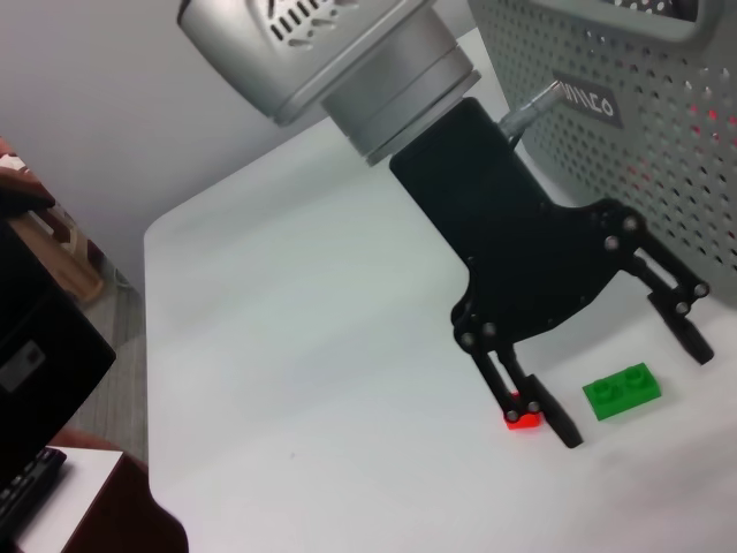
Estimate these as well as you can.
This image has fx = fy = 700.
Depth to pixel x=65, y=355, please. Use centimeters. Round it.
75 cm
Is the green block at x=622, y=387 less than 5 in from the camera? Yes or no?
no
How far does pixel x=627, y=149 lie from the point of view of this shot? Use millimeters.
336 mm
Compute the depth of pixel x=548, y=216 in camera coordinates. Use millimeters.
249 mm
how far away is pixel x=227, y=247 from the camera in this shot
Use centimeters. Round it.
63 cm
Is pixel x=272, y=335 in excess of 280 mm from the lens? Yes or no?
yes
